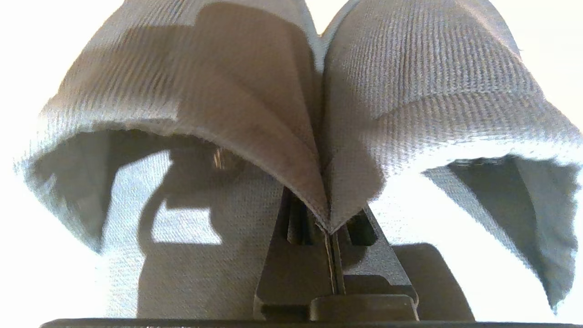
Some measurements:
- depth of the spot at pixel (61, 64): 17.3 cm.
- the spot at pixel (55, 292) depth (from camera): 18.9 cm.
- lens-to-spot at pixel (16, 16) distance: 16.8 cm.
